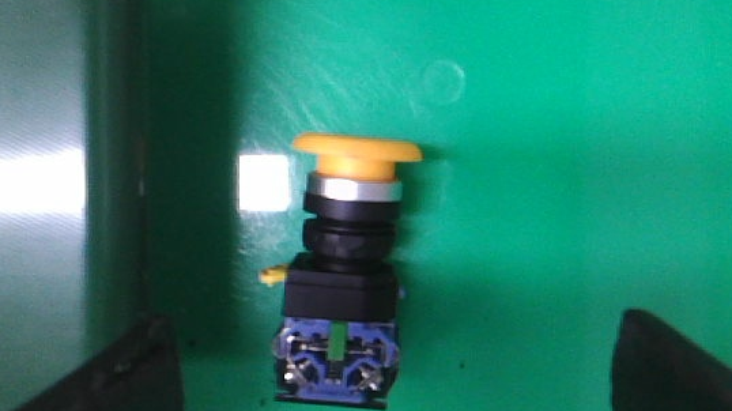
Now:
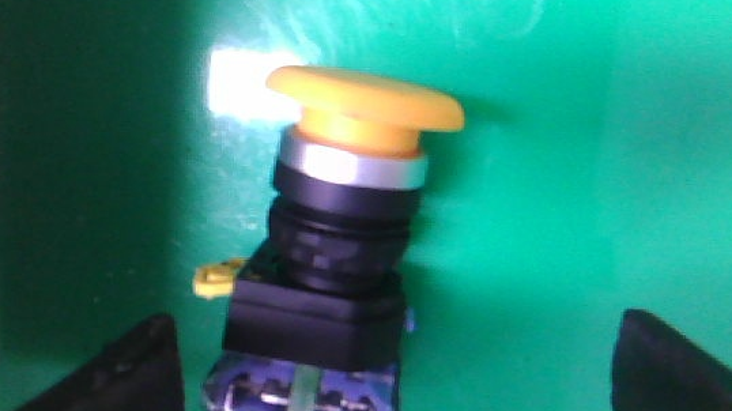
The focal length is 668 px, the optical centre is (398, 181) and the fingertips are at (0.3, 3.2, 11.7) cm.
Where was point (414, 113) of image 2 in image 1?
[390, 152]
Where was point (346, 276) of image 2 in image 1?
[357, 261]
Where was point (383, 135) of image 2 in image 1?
[372, 167]
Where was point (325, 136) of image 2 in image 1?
[336, 172]
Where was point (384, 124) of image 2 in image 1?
[372, 160]
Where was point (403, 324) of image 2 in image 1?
[397, 292]
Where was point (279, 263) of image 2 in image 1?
[312, 261]
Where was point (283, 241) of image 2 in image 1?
[316, 242]
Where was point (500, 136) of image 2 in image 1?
[448, 168]
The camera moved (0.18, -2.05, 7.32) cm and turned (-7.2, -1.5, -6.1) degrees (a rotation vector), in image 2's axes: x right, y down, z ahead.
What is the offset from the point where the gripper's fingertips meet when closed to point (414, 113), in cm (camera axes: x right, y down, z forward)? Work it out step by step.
In image 1: (390, 152)
Lens distortion: small
Corrected for the turn = (390, 152) rotated by (7.2, 1.5, 6.1) degrees = (415, 67)
Shift in y = 67 - 113 = -46 px
Pixels from centre = 67 - 181 = -114 px
Depth = (focal length * move down - pixels from centre * move ahead) / shift = (668 * (-2.05) - (-114) * 7.32) / (-46) = (-1369.4 - (-834.48)) / (-46) = -534.92 / (-46) = 11.6 cm
Right of the camera = (x - centre x) * depth / focal length = (414 - 398) * 11.6 / 668 = 0.3 cm
Down from the camera = (y - centre y) * depth / focal length = (113 - 181) * 11.6 / 668 = -1.2 cm
From the fingertips = (right, down, depth) - fingertips = (0.3, -1.2, 11.6) - (0.3, 3.2, 11.7) = (0.0, -4.4, -0.1) cm
Between the fingers? no
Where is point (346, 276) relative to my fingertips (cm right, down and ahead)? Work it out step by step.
In image 1: (357, 261)
Lens distortion: small
Corrected for the turn = (357, 261) rotated by (7.2, 1.5, 6.1) degrees = (371, 173)
Shift in y = 173 - 276 = -103 px
Pixels from centre = 173 - 181 = -8 px
Depth = (focal length * move down - pixels from centre * move ahead) / shift = (668 * (-2.05) - (-8) * 7.32) / (-103) = (-1369.4 - (-58.56)) / (-103) = -1310.84 / (-103) = 12.7 cm
Right of the camera = (x - centre x) * depth / focal length = (346 - 398) * 12.7 / 668 = -1.0 cm
Down from the camera = (y - centre y) * depth / focal length = (276 - 181) * 12.7 / 668 = 1.8 cm
From the fingertips = (right, down, depth) - fingertips = (-1.0, 1.8, 12.7) - (0.3, 3.2, 11.7) = (-1.3, -1.4, 1.0) cm
Between the fingers? maybe
